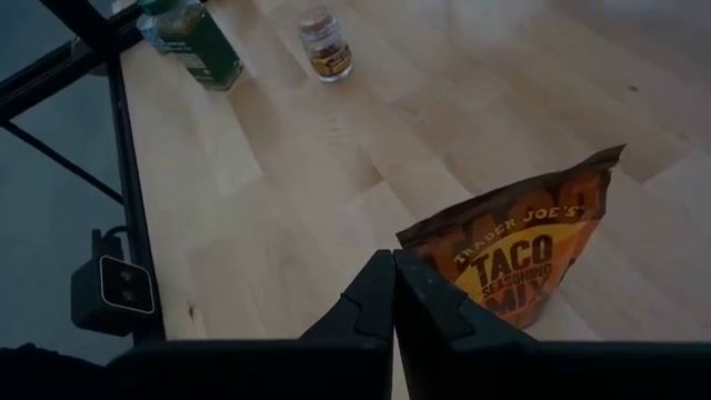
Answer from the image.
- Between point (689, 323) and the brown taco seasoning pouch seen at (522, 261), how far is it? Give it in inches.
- It's about 4.5 inches.
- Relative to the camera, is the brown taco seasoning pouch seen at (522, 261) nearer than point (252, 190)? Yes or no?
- yes
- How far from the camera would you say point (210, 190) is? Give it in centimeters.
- Point (210, 190) sits about 33.5 centimeters away.
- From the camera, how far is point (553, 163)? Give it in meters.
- 0.251 meters from the camera.
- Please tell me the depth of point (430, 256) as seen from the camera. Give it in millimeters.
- Close to 133 millimeters.
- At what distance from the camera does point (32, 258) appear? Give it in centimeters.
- It's 147.7 centimeters away.
